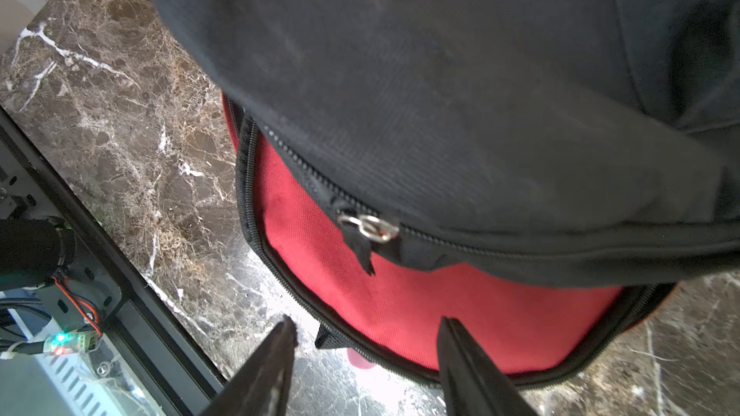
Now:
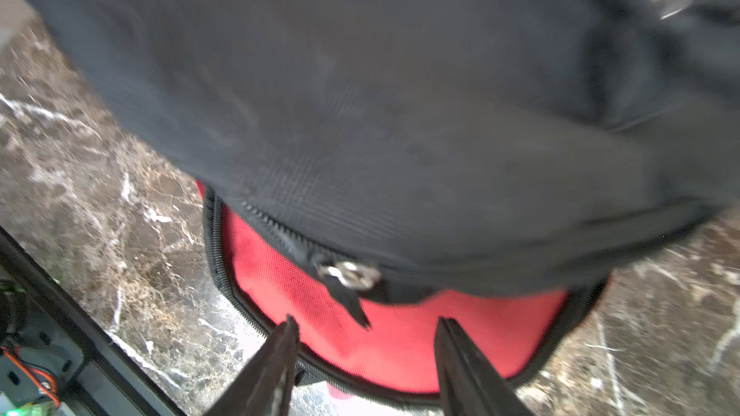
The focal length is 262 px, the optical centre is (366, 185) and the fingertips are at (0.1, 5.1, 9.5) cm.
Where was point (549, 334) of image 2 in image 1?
[596, 331]
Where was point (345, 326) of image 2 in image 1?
[374, 295]
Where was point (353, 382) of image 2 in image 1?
[378, 351]
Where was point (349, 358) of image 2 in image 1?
[376, 327]
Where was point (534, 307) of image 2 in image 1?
[582, 301]
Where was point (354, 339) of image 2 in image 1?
[383, 309]
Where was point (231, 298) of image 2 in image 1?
[261, 252]
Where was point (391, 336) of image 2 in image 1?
[421, 311]
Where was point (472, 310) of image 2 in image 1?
[510, 295]
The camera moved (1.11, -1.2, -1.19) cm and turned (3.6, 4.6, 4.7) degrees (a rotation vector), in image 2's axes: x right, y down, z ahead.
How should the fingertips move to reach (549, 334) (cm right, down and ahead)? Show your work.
Same point in image 1: (596, 331)
Lens distortion: small
Corrected for the turn = (596, 331) rotated by (-3.6, -4.6, -4.7) degrees = (579, 324)
Parallax in x = 579 - 549 = 30 px
Pixels from centre = 579 - 366 = 213 px
Depth = (focal length * move right - pixels from centre * move ahead) / parallax = (262 * 1.11 - 213 * (-1.19)) / 30 = (290.82 - (-253.47)) / 30 = 544.29 / 30 = 18.1 cm
Right of the camera ~ 12.7 cm
Down from the camera ~ 9.6 cm
From the fingertips = (right, down, depth) - fingertips = (12.7, 9.6, 18.1) - (0.1, 5.1, 9.5) = (12.6, 4.5, 8.6) cm
Between the fingers? no
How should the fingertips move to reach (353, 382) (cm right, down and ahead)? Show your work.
Same point in image 1: (378, 351)
Lens distortion: small
Corrected for the turn = (378, 351) rotated by (-3.6, -4.6, -4.7) degrees = (372, 374)
Parallax in x = 372 - 353 = 19 px
Pixels from centre = 372 - 366 = 6 px
Depth = (focal length * move right - pixels from centre * move ahead) / parallax = (262 * 1.11 - 6 * (-1.19)) / 19 = (290.82 - (-7.14)) / 19 = 297.96 / 19 = 15.7 cm
Right of the camera ~ -0.8 cm
Down from the camera ~ 11.0 cm
From the fingertips = (right, down, depth) - fingertips = (-0.8, 11.0, 15.7) - (0.1, 5.1, 9.5) = (-0.9, 5.9, 6.2) cm
Between the fingers? no
